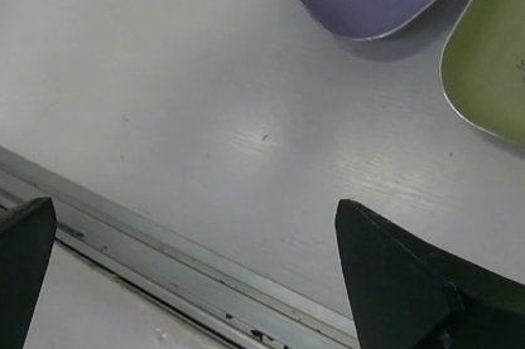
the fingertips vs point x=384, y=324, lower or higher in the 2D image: higher
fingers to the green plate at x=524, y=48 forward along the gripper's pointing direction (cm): 18.7
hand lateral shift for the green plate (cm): right 21.6
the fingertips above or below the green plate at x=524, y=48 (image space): below
